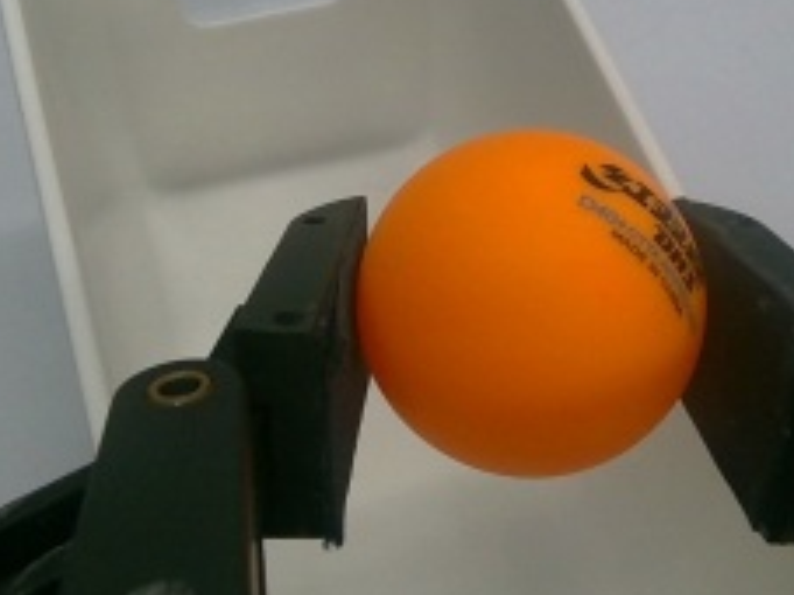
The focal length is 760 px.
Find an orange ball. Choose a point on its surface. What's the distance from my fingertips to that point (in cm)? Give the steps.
Where the fingertips would meet: at (508, 265), depth ≈ 11.2 cm
Orange ball: at (529, 274), depth ≈ 7.9 cm
Ahead = object depth - fingertip depth = 7.9 - 11.2 = -3.3 cm
Right of the fingertips ≈ -0.1 cm
Down from the fingertips ≈ 0.0 cm
Distance = sqrt(ahead^2 + right^2 + down^2) = sqrt((-3.3)^2 + (-0.1)^2 + 0.0^2) = 3.3 cm
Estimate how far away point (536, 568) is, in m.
0.190
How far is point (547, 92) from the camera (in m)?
0.159
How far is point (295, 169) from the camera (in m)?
0.226
